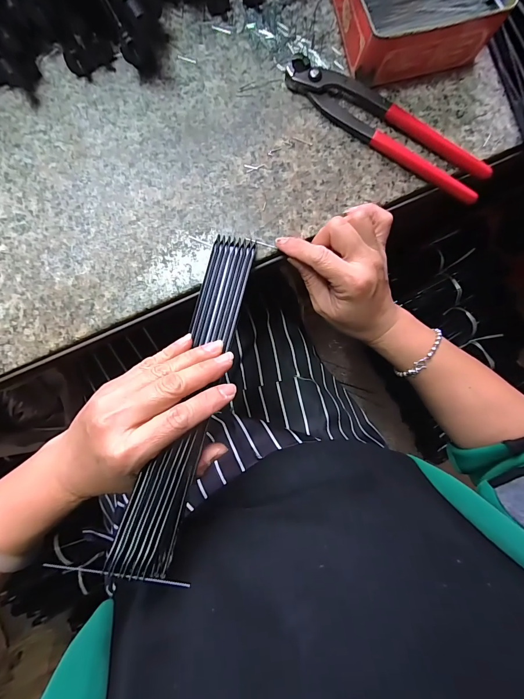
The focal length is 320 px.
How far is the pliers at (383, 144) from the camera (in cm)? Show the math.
Opposite edges: (285, 71), (477, 193)
True size parallel to the image plane ≈ 19.8 cm
Apparent size = sqrt((477 - 285)^2 + (193 - 71)^2) = 227 px
Depth = focal length * true size / apparent size = 320 * 19.8 / 227 = 27.9 cm
